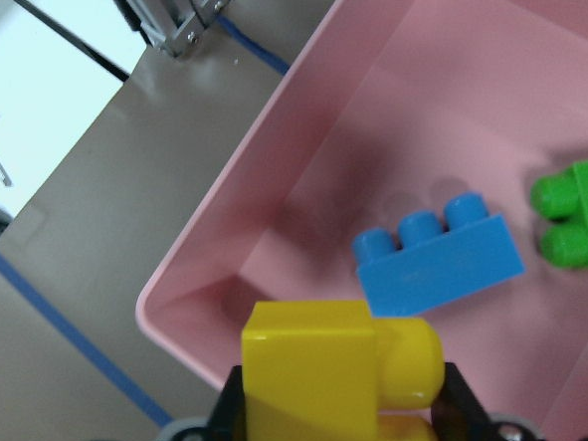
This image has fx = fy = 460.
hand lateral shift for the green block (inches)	right: 6.1
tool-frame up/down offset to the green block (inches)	up: 2.1
